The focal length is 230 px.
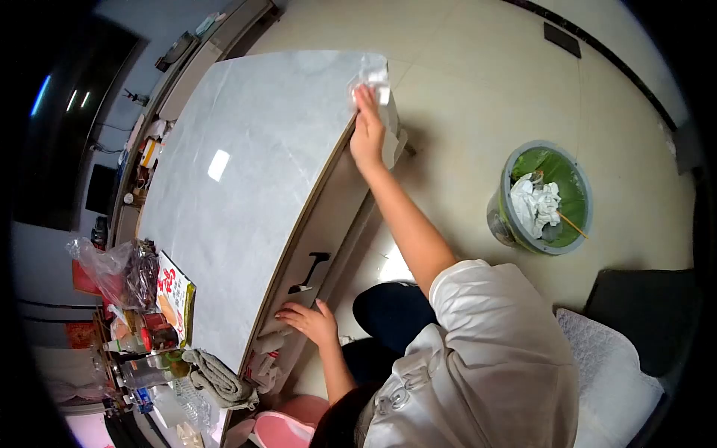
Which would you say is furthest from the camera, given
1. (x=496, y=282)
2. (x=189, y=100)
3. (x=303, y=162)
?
(x=189, y=100)

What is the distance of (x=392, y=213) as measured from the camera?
1.143ft

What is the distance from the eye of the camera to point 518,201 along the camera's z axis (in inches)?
18.05

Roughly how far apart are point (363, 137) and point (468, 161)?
0.531m

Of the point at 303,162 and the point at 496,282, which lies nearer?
the point at 496,282

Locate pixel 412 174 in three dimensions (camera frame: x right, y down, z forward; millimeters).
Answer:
(186, -213, 789)

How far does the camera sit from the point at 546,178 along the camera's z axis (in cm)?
47.2

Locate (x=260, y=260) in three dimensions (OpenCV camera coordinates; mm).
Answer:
(-166, 44, 354)

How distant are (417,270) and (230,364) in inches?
16.66

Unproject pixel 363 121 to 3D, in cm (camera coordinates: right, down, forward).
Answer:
(0.4, -17.5, 32.6)

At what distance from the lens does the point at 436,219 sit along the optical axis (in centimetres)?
75.7

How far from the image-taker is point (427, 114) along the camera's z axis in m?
0.743

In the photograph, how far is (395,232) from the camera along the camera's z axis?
0.353 m

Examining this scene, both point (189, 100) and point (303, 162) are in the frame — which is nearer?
point (303, 162)

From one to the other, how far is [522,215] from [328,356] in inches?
22.25

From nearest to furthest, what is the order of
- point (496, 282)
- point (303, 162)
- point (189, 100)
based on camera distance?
point (496, 282) < point (303, 162) < point (189, 100)

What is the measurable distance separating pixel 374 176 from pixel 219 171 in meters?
0.341

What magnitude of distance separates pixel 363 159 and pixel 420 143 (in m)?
0.530

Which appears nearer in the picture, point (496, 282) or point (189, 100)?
point (496, 282)

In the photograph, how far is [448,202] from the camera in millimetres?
736

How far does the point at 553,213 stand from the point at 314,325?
0.637 m

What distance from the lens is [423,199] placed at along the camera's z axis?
78.2 centimetres

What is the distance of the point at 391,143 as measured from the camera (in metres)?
0.482
